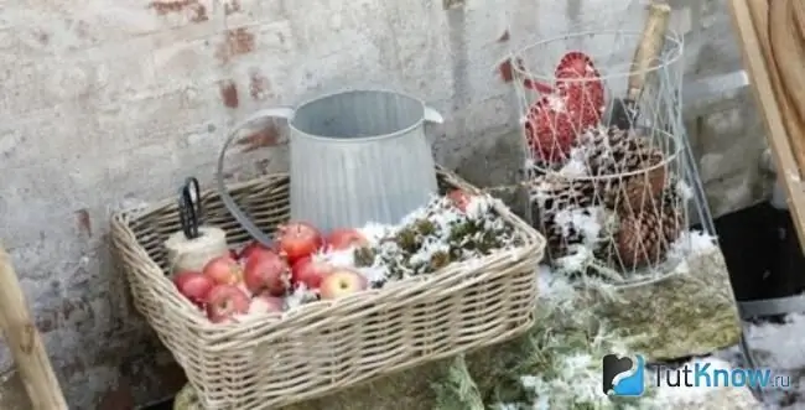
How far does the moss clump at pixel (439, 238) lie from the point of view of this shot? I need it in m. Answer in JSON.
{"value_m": 2.32}
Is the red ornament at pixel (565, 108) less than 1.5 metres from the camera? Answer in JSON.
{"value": false}
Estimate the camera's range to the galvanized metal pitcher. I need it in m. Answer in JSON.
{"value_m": 2.36}
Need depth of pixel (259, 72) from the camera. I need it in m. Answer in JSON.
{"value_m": 2.51}
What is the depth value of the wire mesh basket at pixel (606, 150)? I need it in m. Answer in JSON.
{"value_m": 2.52}
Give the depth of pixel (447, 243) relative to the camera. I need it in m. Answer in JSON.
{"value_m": 2.31}
